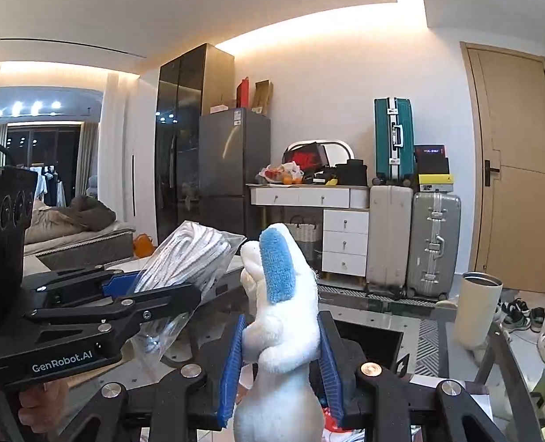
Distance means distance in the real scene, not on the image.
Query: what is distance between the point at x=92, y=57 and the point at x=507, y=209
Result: roughly 14.7 ft
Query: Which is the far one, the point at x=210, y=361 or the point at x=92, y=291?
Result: the point at x=92, y=291
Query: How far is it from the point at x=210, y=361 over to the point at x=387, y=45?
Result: roughly 8.9 ft
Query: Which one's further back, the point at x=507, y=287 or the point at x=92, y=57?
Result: the point at x=92, y=57
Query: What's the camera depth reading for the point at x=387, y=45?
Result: roughly 6.3 ft
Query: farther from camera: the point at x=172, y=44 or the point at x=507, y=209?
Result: the point at x=172, y=44
